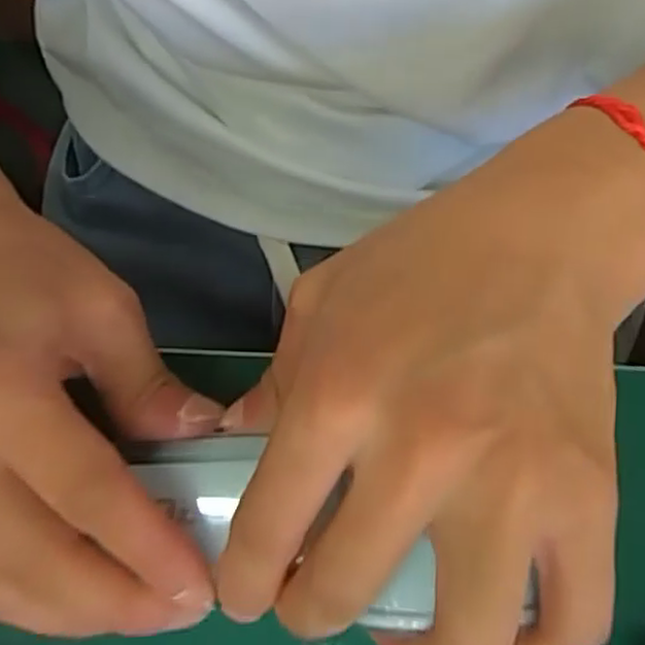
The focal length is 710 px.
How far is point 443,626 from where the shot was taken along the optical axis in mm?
152

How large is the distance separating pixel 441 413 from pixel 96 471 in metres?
0.089

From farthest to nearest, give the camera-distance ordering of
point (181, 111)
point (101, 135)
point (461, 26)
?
point (101, 135), point (181, 111), point (461, 26)

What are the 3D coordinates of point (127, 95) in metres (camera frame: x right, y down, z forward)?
(-0.090, -0.106, 0.324)

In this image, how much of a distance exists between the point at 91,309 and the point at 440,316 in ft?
0.337

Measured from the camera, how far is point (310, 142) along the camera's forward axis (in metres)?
0.291

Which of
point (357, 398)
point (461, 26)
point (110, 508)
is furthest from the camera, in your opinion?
point (461, 26)

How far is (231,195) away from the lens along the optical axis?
0.319 metres

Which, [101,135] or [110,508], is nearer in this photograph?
[110,508]

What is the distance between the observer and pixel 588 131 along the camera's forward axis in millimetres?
169

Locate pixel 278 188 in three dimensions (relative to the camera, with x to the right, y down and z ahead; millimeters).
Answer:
(-19, -60, 310)

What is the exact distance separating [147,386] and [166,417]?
0.035 feet

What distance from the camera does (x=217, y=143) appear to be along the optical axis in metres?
0.309

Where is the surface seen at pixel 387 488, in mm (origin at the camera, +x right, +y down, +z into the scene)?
(14, 34, 148)

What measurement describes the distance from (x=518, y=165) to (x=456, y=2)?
7.0 cm

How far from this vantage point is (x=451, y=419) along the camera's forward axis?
143 mm

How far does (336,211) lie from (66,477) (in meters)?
0.169

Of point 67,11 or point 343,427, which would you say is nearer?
point 343,427

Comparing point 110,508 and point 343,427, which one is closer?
point 343,427

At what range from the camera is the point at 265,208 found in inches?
12.46

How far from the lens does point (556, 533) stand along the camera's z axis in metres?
0.152

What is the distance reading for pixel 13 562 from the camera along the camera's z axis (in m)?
0.183
